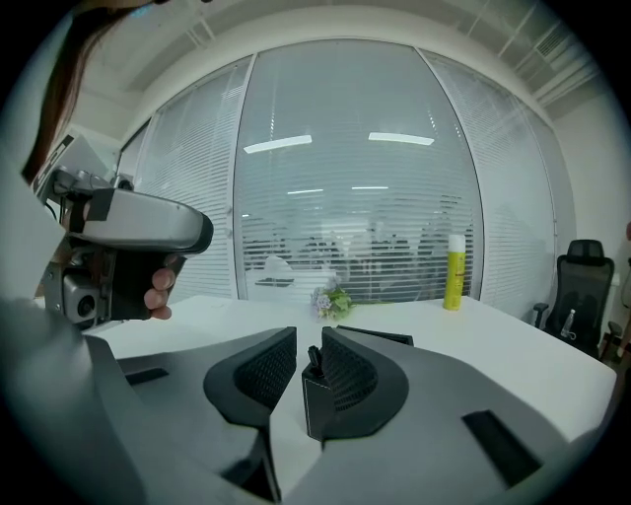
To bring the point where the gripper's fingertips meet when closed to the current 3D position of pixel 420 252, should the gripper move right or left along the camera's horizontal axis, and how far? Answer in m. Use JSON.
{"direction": "right", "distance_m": 0.388}

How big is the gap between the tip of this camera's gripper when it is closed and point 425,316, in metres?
0.443

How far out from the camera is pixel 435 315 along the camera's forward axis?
356mm

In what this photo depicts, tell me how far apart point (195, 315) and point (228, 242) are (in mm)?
303

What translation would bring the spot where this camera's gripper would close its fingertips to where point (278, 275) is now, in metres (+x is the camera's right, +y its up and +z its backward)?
(-0.132, -0.035, -0.441)

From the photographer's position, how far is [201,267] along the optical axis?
0.594 metres

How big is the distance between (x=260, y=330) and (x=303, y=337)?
11.6 cm

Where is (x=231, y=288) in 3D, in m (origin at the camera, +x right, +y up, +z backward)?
(-0.355, -0.152, -0.570)

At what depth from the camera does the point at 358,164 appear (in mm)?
484

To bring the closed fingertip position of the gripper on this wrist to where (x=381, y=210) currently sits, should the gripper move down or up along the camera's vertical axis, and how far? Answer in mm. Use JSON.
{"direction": "up", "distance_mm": 200}

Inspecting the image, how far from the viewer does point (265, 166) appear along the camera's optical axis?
0.529m

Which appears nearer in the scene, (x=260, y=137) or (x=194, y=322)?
(x=194, y=322)

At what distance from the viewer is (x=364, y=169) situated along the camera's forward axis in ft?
1.585

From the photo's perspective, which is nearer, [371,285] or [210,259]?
[371,285]

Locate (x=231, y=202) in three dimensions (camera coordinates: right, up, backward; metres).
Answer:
(-0.348, 0.206, -0.551)

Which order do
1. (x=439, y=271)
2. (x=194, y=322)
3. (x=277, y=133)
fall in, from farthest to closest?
(x=277, y=133), (x=439, y=271), (x=194, y=322)

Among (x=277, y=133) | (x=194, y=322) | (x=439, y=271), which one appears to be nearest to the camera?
(x=194, y=322)

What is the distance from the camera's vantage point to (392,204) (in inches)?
18.85

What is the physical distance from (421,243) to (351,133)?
0.491m

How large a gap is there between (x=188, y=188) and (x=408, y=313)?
1084mm

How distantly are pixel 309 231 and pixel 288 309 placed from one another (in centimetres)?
28.1

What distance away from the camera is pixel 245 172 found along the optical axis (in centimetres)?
54.1

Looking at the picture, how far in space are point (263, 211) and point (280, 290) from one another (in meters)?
0.308

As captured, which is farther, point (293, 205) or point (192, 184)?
point (192, 184)

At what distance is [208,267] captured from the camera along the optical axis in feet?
1.929

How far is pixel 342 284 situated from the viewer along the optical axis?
1.702ft

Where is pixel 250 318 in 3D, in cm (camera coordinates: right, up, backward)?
(-19.8, -20.2, -41.5)
